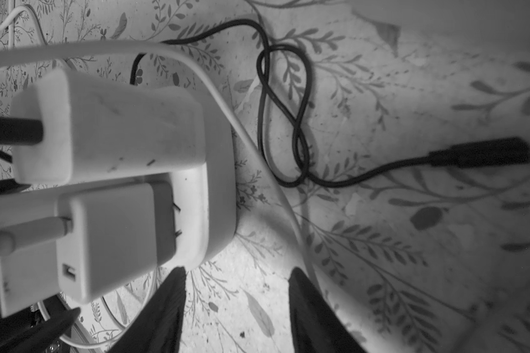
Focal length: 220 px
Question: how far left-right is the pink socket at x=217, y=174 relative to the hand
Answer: Left by 1 cm

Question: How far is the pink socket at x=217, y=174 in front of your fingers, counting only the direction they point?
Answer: 4 cm

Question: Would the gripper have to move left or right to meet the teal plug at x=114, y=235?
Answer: Left

